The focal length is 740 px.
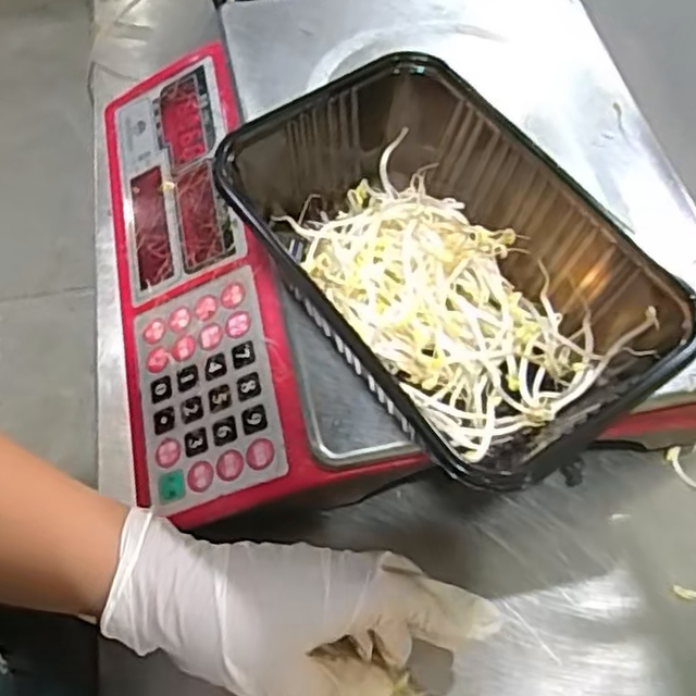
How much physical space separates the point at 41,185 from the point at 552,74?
1.359 meters

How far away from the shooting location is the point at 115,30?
1.966ft

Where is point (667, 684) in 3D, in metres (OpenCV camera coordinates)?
(0.159, 0.168, 0.377)

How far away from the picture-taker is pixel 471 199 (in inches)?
13.64

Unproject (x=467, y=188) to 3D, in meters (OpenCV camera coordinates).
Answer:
(0.055, -0.074, 0.348)

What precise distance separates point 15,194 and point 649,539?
149.8 cm

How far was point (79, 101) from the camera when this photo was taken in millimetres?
1635

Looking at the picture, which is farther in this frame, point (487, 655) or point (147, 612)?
point (487, 655)

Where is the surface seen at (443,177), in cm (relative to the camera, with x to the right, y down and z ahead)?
(4.5, -8.1, 35.6)

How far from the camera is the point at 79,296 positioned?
1438 mm

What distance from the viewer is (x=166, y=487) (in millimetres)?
365

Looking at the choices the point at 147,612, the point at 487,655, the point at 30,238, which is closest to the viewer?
the point at 147,612

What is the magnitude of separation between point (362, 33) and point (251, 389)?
0.740 ft

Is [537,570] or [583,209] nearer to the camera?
[583,209]

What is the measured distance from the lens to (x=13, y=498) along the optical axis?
30.1 cm

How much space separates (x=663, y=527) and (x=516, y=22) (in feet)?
1.003

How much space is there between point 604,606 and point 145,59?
51.1 cm

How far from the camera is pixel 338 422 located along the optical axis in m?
0.321

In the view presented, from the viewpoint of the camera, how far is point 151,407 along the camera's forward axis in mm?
385

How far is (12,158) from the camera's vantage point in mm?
1612

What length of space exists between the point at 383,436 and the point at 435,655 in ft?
0.434

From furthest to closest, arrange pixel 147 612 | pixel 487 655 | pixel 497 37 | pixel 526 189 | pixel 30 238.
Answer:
pixel 30 238 → pixel 497 37 → pixel 487 655 → pixel 526 189 → pixel 147 612

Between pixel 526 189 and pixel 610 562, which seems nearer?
pixel 526 189
